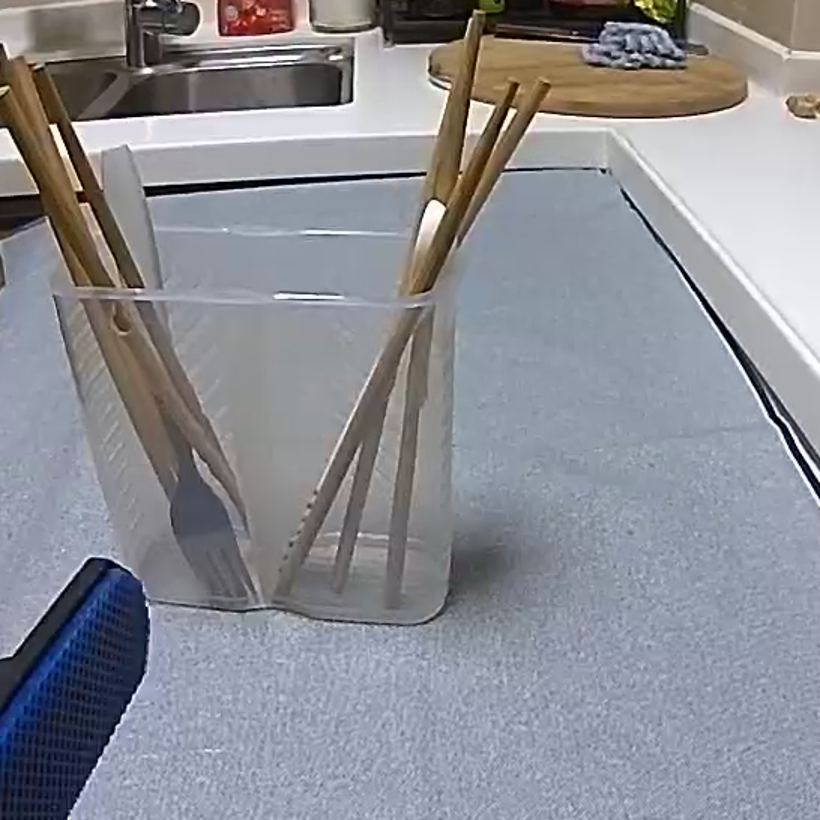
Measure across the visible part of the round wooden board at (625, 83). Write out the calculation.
Real size ≈ 28.3 cm
Endpoints: (477, 70), (745, 95)
Size in the image = √((745 − 477)² + (95 − 70)²) = 269 px
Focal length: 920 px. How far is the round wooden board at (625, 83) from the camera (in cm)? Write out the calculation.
Depth = focal length × real size / size in the image = 920 × 28.3 / 269 = 96.8 cm
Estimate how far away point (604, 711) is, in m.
0.328
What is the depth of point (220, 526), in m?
0.351
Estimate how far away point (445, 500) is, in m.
0.355
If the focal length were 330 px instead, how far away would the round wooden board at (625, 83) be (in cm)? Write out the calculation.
Depth = focal length × real size / size in the image = 330 × 28.3 / 269 = 34.7 cm
